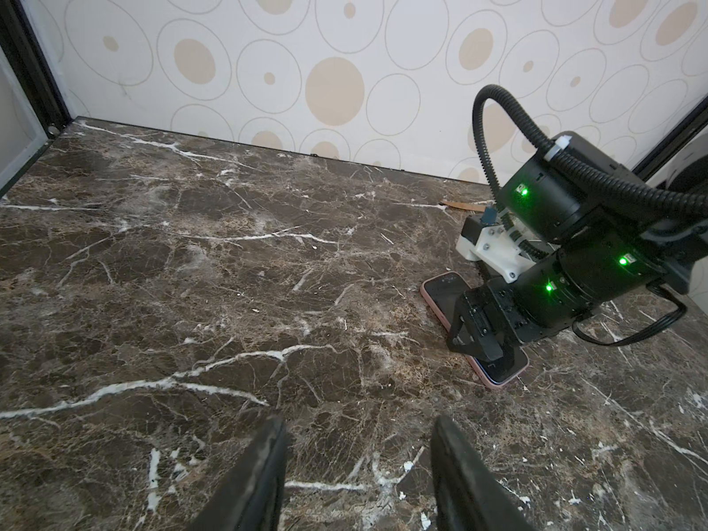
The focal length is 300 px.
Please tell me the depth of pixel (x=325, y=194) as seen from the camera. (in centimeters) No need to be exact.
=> roughly 49 centimetres
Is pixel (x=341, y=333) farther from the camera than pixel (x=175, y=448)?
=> yes
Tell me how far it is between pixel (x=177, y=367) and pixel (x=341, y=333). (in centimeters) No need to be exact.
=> roughly 16 centimetres
